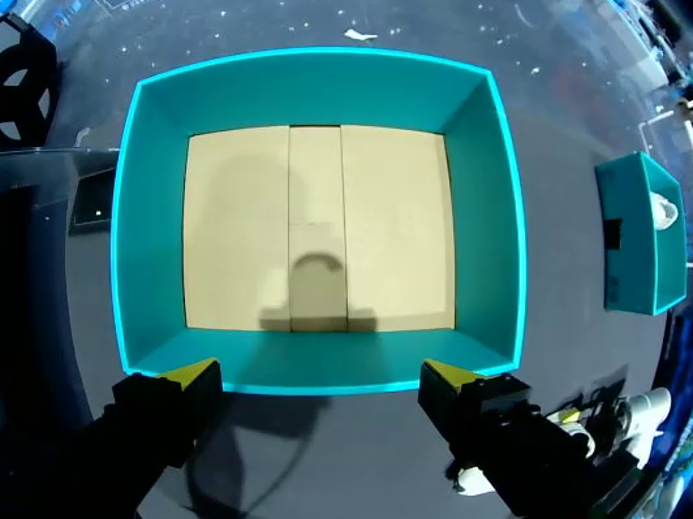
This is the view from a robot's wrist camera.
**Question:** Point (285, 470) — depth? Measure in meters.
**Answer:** The camera is 0.327 m from point (285, 470).

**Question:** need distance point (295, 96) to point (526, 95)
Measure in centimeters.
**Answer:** I'd say 42.6 cm.

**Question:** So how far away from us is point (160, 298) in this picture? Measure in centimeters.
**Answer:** The camera is 26.0 cm from point (160, 298).

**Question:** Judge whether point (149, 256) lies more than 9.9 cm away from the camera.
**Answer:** yep

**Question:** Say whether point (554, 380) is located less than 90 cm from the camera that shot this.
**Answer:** yep

